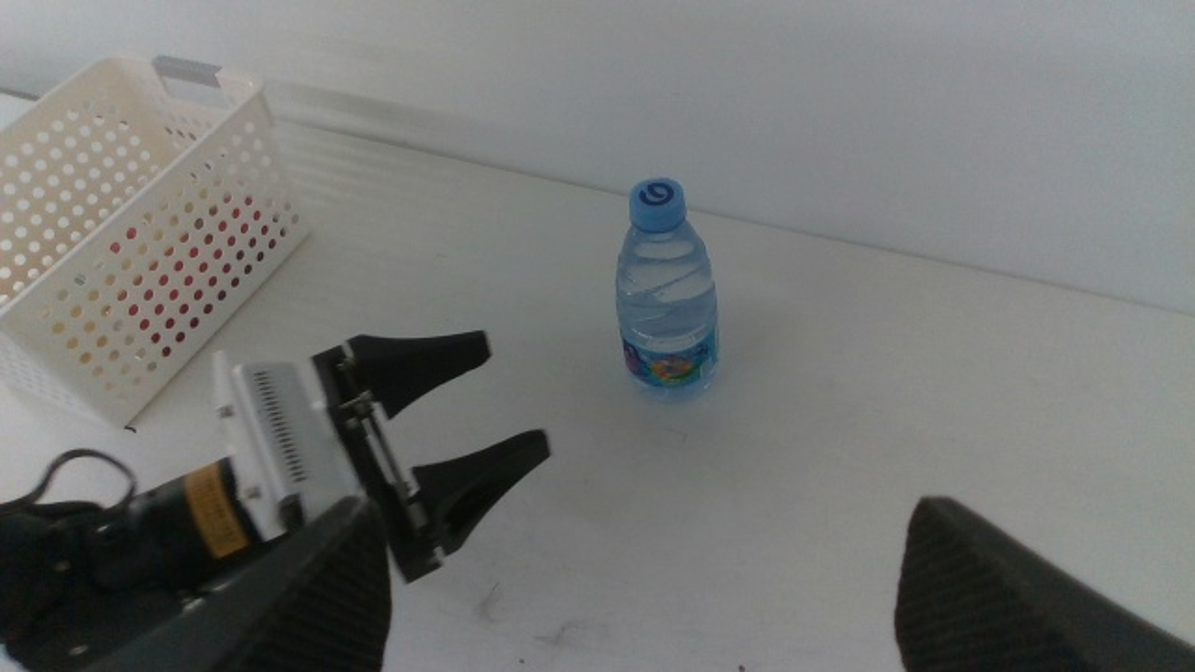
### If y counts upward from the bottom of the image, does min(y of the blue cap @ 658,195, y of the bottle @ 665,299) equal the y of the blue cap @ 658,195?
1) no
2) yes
1)

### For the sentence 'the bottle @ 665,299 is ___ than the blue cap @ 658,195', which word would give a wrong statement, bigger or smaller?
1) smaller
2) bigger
1)

